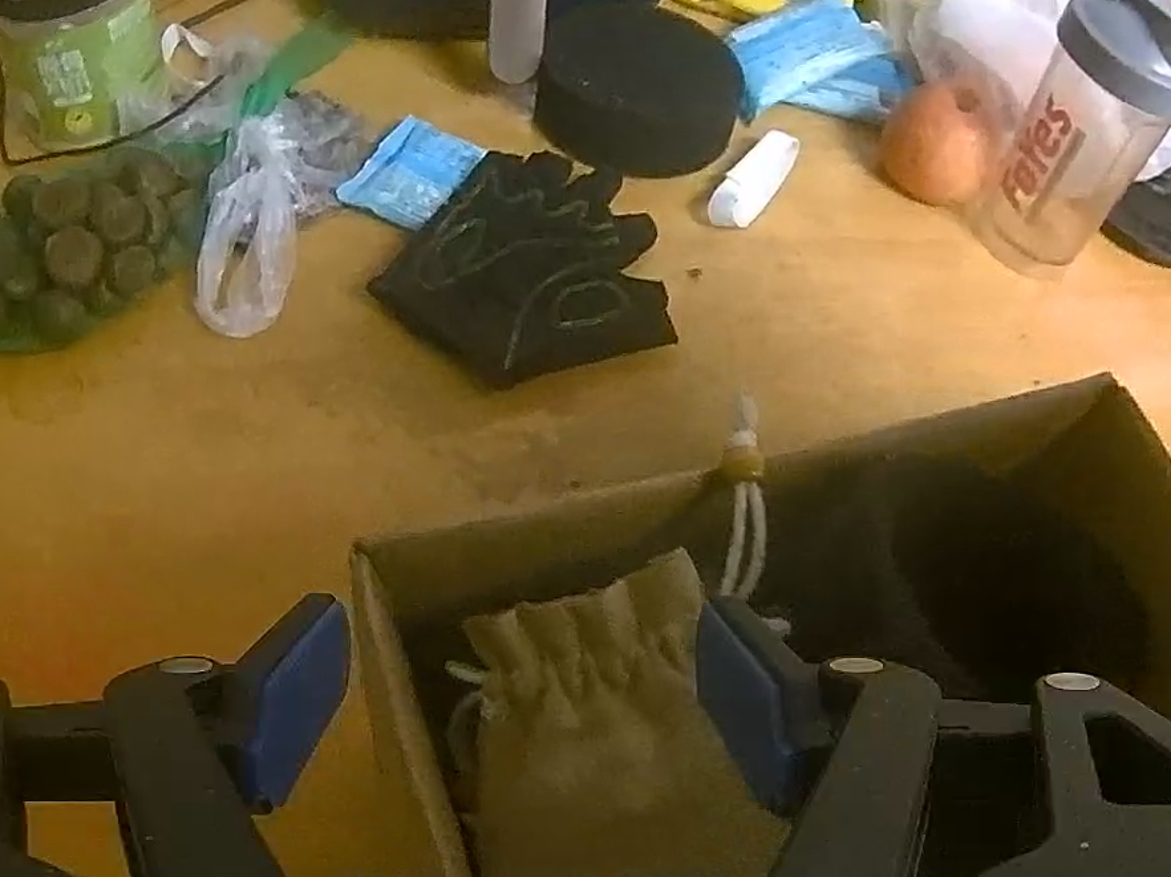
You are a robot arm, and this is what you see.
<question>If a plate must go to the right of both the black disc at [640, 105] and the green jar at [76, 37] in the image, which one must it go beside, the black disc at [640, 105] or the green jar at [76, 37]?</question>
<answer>the black disc</answer>
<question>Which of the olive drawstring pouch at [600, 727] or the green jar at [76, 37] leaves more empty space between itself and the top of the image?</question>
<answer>the olive drawstring pouch</answer>
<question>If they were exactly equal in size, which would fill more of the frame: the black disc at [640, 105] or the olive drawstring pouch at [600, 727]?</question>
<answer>the olive drawstring pouch</answer>
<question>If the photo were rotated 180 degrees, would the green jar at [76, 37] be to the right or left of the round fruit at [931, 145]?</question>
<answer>right</answer>
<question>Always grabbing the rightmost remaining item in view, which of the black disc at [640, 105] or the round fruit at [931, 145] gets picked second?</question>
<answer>the black disc</answer>
